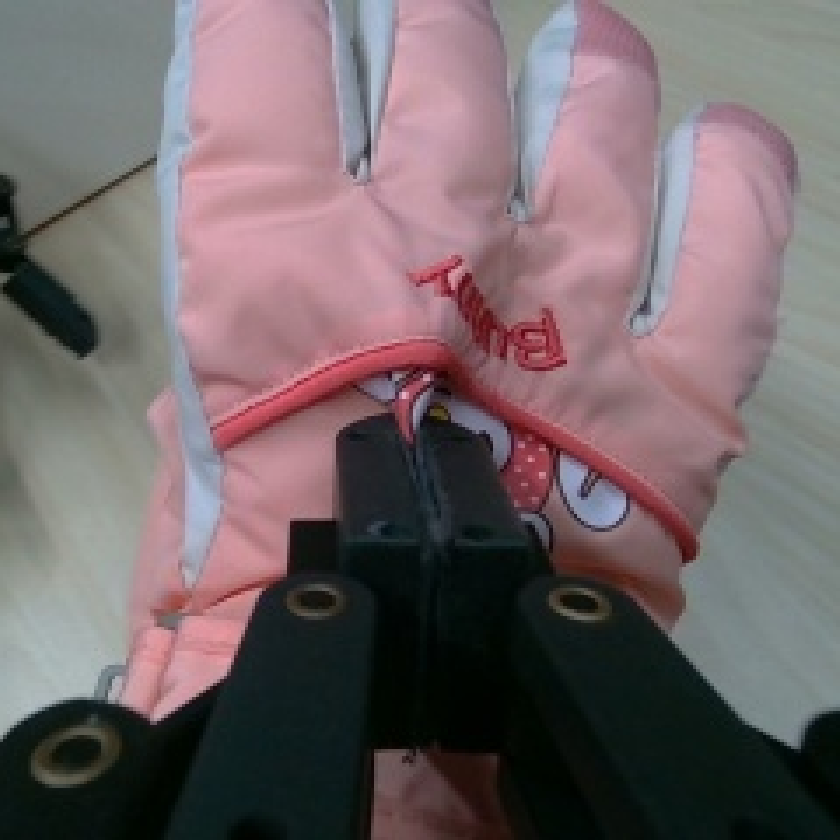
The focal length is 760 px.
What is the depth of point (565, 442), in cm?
10.1
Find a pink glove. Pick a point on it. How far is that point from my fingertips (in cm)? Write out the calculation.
Where the fingertips would meet: pixel (388, 463), depth: about 11.2 cm
Pink glove: pixel (435, 253), depth: about 10.4 cm
Forward = object depth - fingertip depth = 10.4 - 11.2 = -0.8 cm
Right of the fingertips: about 0.6 cm
Down from the fingertips: about -2.9 cm
Distance = sqrt(forward^2 + right^2 + down^2) = sqrt((-0.8)^2 + 0.6^2 + (-2.9)^2) = 3.1 cm
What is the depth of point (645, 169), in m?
0.118
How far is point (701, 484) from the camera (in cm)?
10.5
